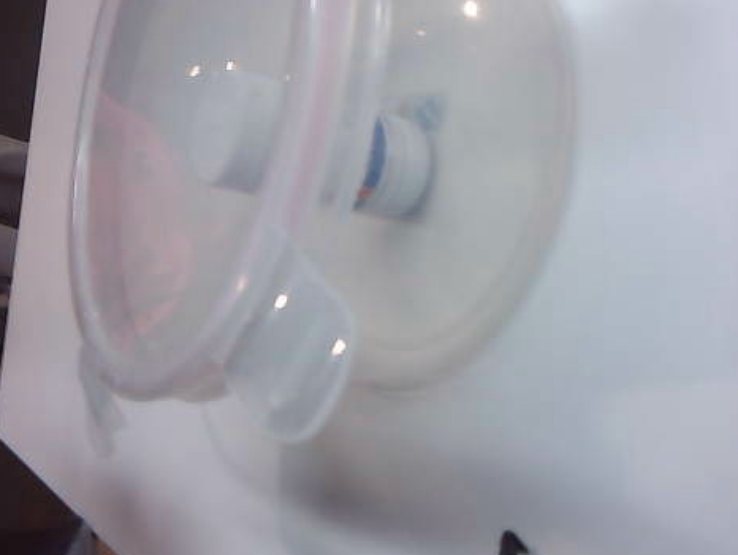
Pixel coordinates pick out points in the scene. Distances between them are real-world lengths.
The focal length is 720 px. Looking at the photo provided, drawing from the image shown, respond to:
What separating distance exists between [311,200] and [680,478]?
3.73 inches

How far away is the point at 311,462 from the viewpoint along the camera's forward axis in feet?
0.86

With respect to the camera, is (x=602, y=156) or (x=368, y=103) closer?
(x=368, y=103)

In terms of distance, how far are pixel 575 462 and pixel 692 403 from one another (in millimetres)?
33

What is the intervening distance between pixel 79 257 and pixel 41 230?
1.569 ft

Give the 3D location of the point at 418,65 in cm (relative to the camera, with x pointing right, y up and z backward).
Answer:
(1.6, 6.9, -23.3)

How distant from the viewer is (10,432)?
0.67 meters

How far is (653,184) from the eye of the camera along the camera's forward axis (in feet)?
0.53

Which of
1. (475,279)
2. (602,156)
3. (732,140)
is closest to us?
(732,140)

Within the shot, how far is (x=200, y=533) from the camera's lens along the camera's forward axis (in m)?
0.33

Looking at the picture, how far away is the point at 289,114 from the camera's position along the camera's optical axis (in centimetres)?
12.9

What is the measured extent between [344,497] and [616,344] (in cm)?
11.6

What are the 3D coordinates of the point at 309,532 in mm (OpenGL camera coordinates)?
(-21, -89, -257)

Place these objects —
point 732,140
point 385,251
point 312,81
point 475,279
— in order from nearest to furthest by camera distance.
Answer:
point 312,81 < point 732,140 < point 475,279 < point 385,251

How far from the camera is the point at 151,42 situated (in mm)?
227

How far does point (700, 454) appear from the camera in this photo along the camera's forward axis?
14.8 centimetres

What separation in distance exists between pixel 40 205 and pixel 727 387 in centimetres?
66.0

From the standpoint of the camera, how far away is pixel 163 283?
0.21 m

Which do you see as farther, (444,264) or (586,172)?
(444,264)

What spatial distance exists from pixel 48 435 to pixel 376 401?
16.29 inches

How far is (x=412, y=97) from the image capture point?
234 mm

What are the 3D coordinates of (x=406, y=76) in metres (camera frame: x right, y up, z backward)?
(0.012, 0.067, -0.238)

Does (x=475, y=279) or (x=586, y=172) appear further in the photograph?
(x=475, y=279)
